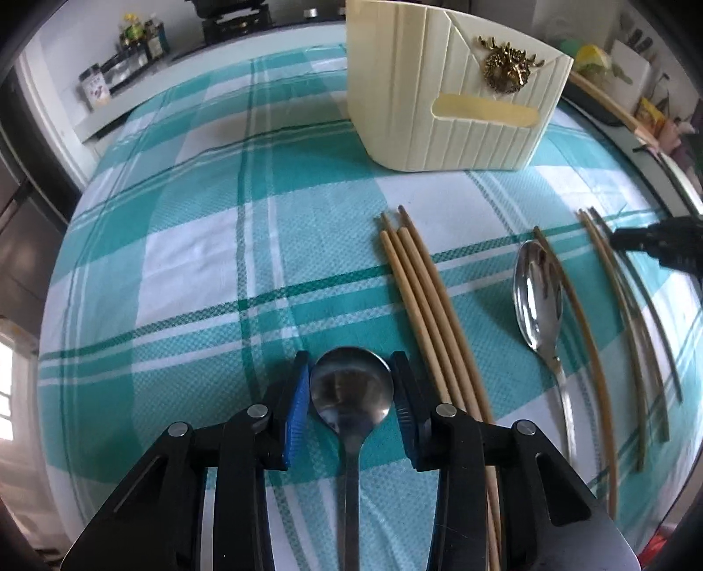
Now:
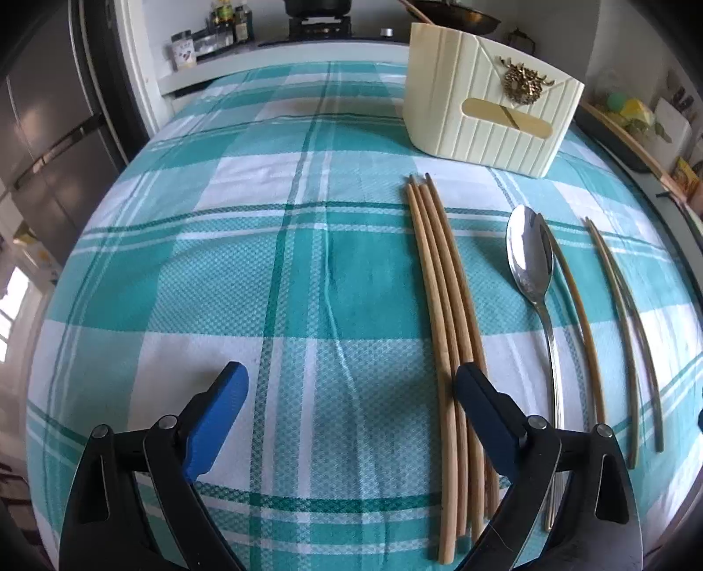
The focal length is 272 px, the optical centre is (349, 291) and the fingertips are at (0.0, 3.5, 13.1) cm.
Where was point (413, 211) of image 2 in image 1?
[397, 274]
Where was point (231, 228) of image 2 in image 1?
[185, 350]
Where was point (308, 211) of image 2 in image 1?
[268, 310]
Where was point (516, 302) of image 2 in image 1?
[528, 364]
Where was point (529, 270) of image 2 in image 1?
[540, 324]
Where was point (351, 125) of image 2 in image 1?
[290, 147]
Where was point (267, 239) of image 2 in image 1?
[232, 362]
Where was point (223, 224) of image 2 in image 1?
[175, 345]
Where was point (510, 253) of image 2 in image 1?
[518, 306]
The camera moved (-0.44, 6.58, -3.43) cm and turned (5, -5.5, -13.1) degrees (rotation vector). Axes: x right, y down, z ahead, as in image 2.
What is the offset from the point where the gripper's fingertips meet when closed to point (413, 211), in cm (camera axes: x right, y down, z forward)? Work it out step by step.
Match in image 1: (397, 274)
Lens distortion: small
Without the rotation = (397, 274) rotated by (-5, 5.5, 13.1) degrees = (424, 312)
Shift in y = 312 - 211 = 101 px
Pixels from centre = 312 - 291 = 21 px
Depth = (focal length × move down - pixels from centre × move ahead) / shift = (272 × 6.58 - 21 × (-3.43)) / 101 = (1789.76 - (-72.03)) / 101 = 1861.79 / 101 = 18.4 cm
Right of the camera ≈ 4.6 cm
Down from the camera ≈ -5.7 cm
From the fingertips = (right, down, depth) - fingertips = (4.6, -5.7, 18.4) - (0.0, 3.5, 13.1) = (4.6, -9.2, 5.3) cm
Between the fingers? no
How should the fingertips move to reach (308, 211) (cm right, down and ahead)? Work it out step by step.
Match in image 1: (268, 310)
Lens distortion: small
Without the rotation = (268, 310) rotated by (-5, 5.5, 13.1) degrees = (290, 317)
Shift in y = 317 - 211 = 106 px
Pixels from centre = 317 - 291 = 26 px
Depth = (focal length × move down - pixels from centre × move ahead) / shift = (272 × 6.58 - 26 × (-3.43)) / 106 = (1789.76 - (-89.18)) / 106 = 1878.94 / 106 = 17.7 cm
Right of the camera = (x - centre x) × depth / focal length = (308 - 349) × 17.7 / 272 = -2.7 cm
Down from the camera = (y - centre y) × depth / focal length = (211 - 291) × 17.7 / 272 = -5.2 cm
From the fingertips = (right, down, depth) - fingertips = (-2.7, -5.2, 17.7) - (0.0, 3.5, 13.1) = (-2.7, -8.7, 4.6) cm
Between the fingers? no
